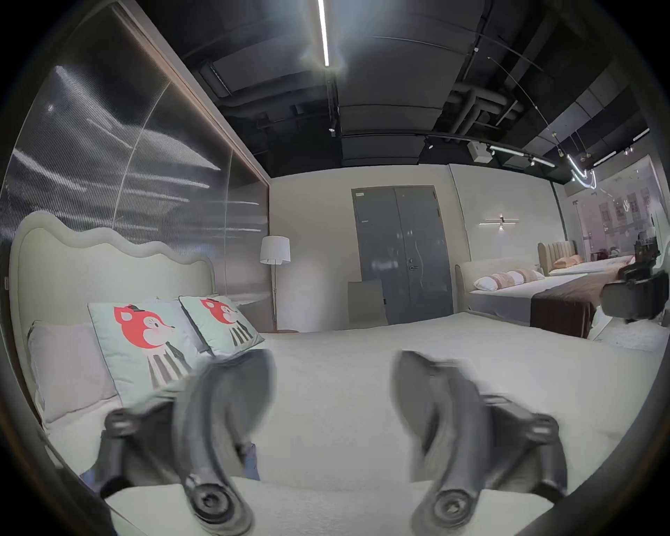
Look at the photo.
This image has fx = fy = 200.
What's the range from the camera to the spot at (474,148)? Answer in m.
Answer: 2.819 meters, roughly.
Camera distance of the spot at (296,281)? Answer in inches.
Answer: Depth: 115.5 inches.
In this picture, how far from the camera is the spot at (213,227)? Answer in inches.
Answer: Around 63.5 inches.
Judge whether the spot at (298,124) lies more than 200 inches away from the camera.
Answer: No.
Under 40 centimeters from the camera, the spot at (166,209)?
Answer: No.
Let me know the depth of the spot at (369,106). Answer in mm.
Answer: Around 1786 millimeters.
